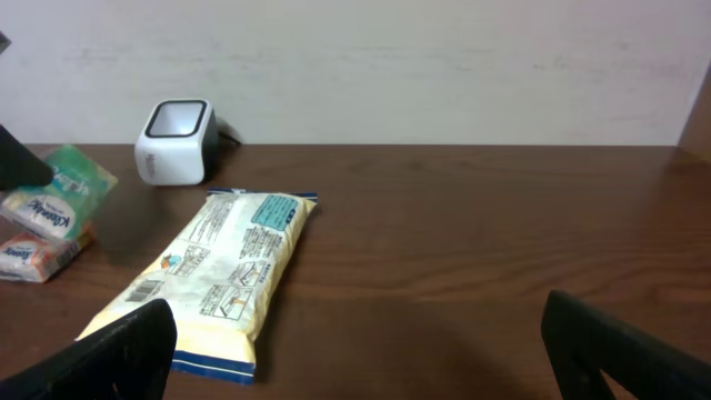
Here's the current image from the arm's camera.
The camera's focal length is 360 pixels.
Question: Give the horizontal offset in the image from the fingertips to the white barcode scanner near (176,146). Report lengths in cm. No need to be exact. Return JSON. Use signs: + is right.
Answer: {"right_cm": -23}

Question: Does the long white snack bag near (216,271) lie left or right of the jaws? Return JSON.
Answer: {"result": "left"}

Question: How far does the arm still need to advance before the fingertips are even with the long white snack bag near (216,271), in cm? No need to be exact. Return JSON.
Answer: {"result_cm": 17}

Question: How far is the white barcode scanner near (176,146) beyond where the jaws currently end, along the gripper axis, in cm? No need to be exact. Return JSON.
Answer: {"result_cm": 38}

